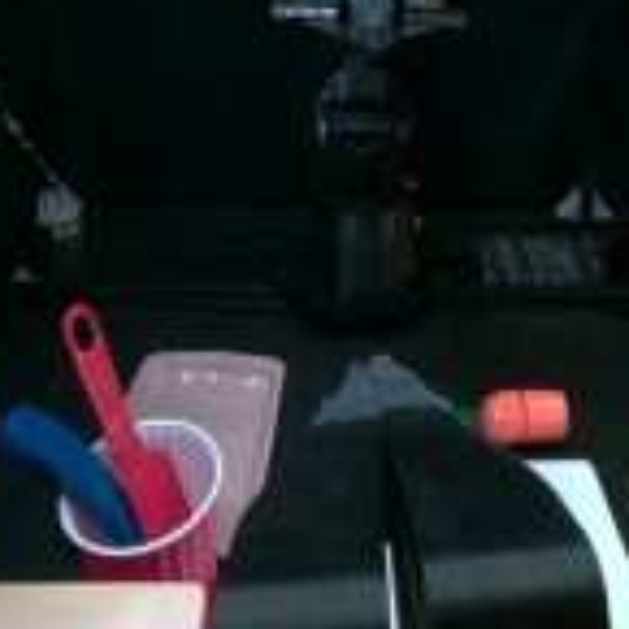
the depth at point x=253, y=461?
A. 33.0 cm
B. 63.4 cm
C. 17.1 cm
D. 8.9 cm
B. 63.4 cm
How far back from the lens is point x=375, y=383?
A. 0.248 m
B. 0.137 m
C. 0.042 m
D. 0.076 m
B. 0.137 m
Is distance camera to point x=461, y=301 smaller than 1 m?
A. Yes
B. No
A. Yes
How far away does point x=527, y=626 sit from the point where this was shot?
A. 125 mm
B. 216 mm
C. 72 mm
C. 72 mm
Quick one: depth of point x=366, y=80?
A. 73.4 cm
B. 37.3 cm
A. 73.4 cm
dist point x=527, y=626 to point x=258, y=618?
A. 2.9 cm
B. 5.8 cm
A. 2.9 cm
